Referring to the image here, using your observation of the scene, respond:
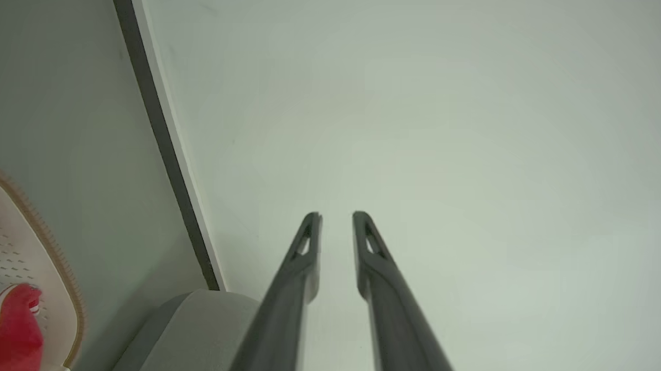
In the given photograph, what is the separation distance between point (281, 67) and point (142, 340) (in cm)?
68.9

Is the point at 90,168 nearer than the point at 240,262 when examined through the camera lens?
Yes

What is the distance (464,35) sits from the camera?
1.730 feet

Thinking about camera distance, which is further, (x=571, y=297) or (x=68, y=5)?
(x=571, y=297)

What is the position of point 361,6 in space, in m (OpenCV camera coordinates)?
(0.059, -0.340, 0.520)

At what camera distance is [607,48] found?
509mm

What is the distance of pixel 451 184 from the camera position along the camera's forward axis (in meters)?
0.68

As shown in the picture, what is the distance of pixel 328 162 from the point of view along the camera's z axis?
0.68 metres

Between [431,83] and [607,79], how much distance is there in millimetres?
357

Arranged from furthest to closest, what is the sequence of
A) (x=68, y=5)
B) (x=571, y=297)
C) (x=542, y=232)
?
(x=571, y=297) → (x=542, y=232) → (x=68, y=5)

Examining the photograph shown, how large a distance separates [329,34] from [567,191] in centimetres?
68.7

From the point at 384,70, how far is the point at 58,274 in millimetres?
627

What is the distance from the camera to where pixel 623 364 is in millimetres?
981

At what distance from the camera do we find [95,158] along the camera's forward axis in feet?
1.68

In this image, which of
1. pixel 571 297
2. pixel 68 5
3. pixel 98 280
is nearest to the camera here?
pixel 68 5

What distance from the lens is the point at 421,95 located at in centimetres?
58.7

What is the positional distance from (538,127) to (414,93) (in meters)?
0.29

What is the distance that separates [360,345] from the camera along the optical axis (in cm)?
103.8

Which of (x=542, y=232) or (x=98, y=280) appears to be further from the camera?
(x=542, y=232)

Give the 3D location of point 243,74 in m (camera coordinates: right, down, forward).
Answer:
(-0.190, -0.243, 0.594)

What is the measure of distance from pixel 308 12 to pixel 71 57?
432 millimetres

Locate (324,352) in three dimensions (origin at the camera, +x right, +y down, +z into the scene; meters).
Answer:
(-0.025, 0.695, 1.080)

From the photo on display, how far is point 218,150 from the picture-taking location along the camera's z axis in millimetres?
685
